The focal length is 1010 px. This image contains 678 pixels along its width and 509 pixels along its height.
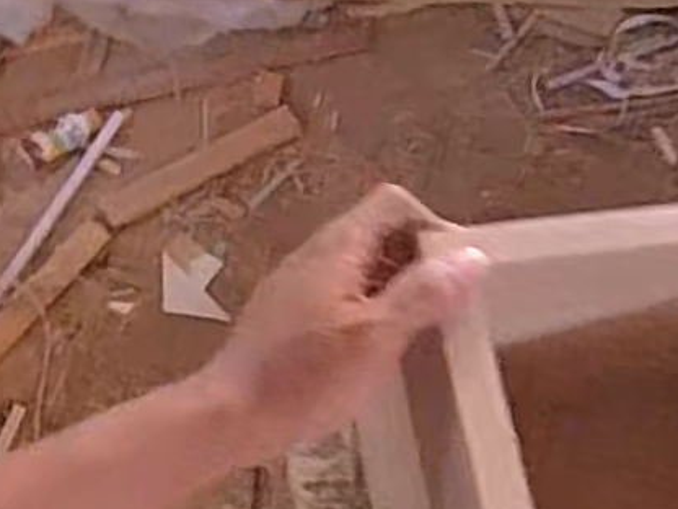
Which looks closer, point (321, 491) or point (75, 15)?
point (321, 491)

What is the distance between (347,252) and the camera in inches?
17.01

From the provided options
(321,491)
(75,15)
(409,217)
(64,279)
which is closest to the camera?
(409,217)

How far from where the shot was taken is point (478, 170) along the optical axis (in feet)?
5.642

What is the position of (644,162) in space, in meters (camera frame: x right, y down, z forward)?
(0.500, -0.155, 1.769)

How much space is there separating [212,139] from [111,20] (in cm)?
31.6

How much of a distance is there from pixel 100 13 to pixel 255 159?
410 millimetres

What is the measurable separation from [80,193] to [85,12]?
0.384 m

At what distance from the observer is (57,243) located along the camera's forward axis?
155.0cm

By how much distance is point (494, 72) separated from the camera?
1828 mm

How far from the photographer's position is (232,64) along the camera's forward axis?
5.756 ft

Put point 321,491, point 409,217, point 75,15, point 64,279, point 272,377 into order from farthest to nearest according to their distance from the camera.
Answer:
point 75,15 → point 64,279 → point 321,491 → point 409,217 → point 272,377

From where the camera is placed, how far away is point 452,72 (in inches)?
72.00

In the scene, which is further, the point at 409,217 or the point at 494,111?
the point at 494,111

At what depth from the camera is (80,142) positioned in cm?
163.6

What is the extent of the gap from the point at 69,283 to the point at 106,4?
22.31 inches

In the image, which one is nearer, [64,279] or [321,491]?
[321,491]

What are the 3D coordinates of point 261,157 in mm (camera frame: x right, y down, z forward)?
(-131, -163, 1690)

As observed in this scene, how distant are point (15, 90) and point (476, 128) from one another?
2.610 feet

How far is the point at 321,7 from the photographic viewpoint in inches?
72.14

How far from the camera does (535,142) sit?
1.756 meters

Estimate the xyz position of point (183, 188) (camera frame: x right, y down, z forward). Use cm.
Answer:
(-25.5, -10.8, 163.3)

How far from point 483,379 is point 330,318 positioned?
0.065 m
